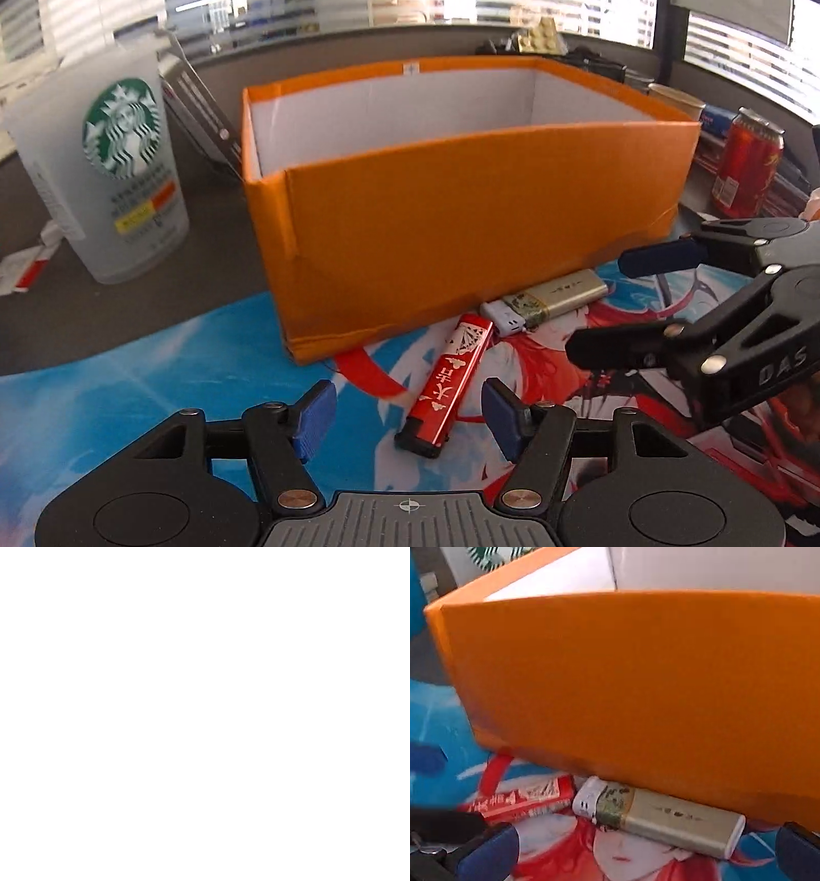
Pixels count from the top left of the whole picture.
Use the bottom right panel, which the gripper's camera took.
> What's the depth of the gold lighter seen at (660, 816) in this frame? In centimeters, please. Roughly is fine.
18 centimeters
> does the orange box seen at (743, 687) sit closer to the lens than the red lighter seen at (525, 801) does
Yes
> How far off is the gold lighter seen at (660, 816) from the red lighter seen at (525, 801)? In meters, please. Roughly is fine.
0.07 meters
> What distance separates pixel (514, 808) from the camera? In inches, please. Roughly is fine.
8 inches
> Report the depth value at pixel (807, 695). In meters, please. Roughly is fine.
0.12 meters
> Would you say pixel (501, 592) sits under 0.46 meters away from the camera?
Yes
